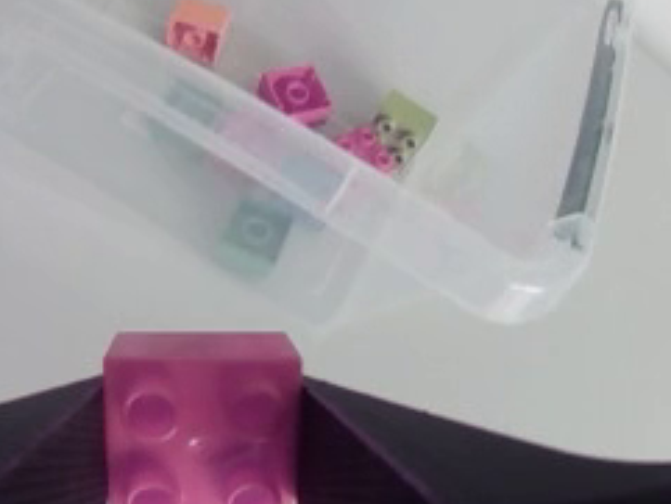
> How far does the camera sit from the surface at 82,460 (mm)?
81 millimeters
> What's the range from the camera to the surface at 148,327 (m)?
0.299 meters
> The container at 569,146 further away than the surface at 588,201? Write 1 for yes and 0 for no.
1
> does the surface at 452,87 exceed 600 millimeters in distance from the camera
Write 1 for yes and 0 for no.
0
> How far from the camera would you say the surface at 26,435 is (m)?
0.064 meters
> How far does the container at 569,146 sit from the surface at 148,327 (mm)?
208 millimeters
